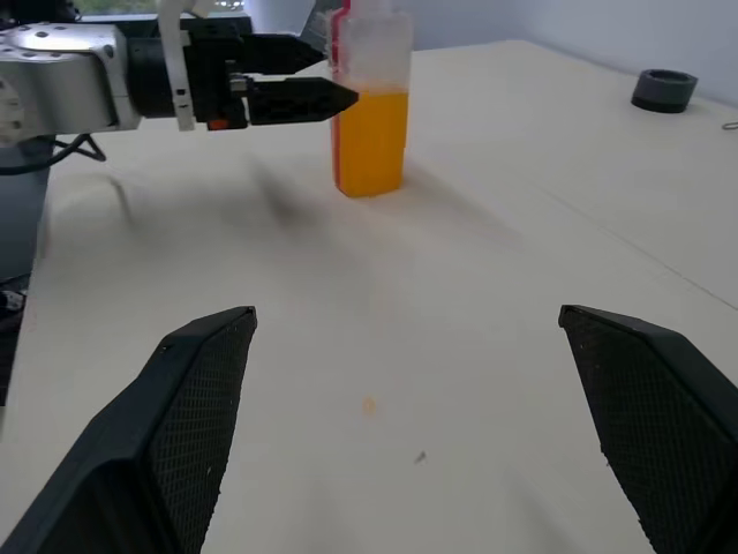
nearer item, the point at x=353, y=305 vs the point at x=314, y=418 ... The point at x=314, y=418.
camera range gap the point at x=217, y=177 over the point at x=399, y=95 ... 0.06 m.
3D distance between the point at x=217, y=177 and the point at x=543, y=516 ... 0.36 m.
